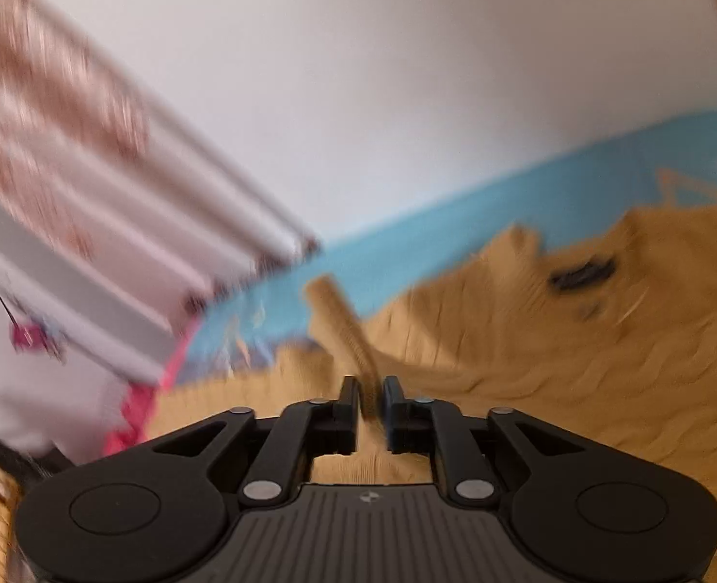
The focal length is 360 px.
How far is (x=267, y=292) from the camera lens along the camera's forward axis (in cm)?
56.4

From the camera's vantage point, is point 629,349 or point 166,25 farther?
point 166,25

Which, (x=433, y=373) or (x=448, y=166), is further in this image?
(x=448, y=166)

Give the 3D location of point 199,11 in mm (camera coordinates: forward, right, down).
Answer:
(257, -160, -279)

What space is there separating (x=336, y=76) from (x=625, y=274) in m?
0.30

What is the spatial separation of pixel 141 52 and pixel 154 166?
193mm

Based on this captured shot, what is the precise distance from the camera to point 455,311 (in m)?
0.28

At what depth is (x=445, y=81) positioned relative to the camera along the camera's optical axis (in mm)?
285

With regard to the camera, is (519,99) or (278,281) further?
(278,281)

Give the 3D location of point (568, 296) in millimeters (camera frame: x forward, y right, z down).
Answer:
(218, 141, 2)

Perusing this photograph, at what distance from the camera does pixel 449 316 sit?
28.4cm

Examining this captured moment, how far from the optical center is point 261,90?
0.33m

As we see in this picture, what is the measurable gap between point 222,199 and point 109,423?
1366 millimetres

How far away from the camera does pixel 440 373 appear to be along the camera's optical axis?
24.9 cm

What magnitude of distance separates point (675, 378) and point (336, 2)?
1.197 feet

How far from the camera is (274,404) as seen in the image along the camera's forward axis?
1.224 ft

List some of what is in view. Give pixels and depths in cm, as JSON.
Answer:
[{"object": "pale ridged fixture", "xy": [118, 253], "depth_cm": 68.8}, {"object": "dark neck label", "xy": [583, 273], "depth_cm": 22.0}, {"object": "white wall", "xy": [385, 103], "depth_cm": 31.8}, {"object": "cardigan", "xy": [579, 370], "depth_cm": 18.2}]

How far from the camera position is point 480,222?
13.16 inches
